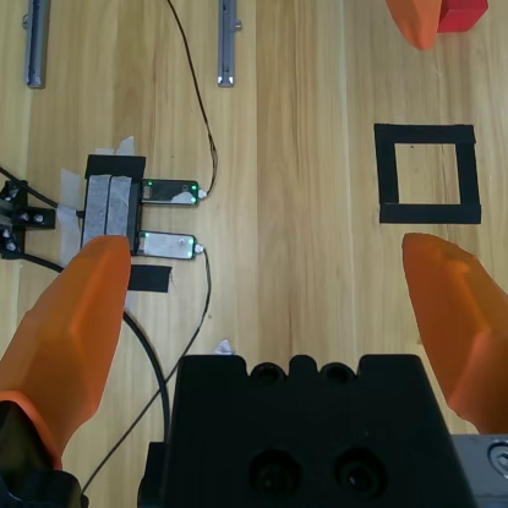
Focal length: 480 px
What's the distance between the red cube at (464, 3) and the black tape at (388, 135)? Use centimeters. Roughly 14.5 cm.
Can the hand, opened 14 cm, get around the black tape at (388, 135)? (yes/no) yes
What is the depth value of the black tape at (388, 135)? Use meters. 0.483 m, roughly.
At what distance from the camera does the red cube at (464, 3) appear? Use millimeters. Around 464 mm.
